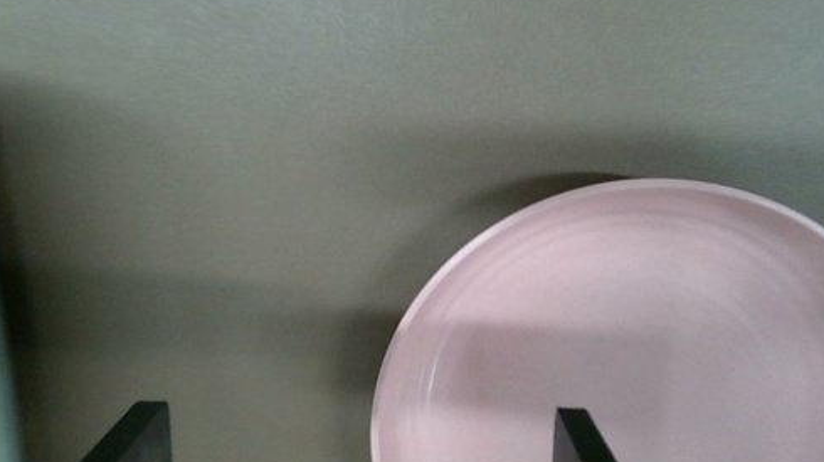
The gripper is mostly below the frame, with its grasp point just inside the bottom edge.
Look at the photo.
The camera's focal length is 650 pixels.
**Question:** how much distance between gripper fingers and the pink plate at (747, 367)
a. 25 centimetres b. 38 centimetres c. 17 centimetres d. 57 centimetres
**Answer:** c. 17 centimetres

